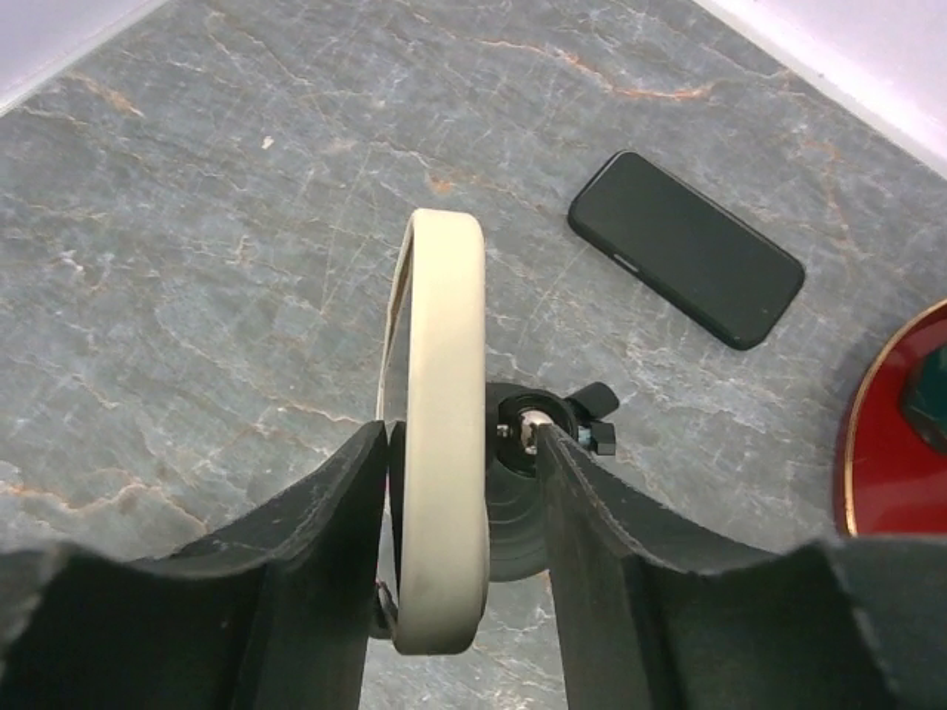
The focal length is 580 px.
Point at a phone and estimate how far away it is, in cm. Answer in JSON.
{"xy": [705, 259], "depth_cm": 37.5}
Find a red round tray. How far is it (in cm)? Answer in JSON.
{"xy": [890, 474], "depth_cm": 34.5}
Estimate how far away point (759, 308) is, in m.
0.36
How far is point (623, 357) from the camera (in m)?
0.36
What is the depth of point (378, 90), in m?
0.42
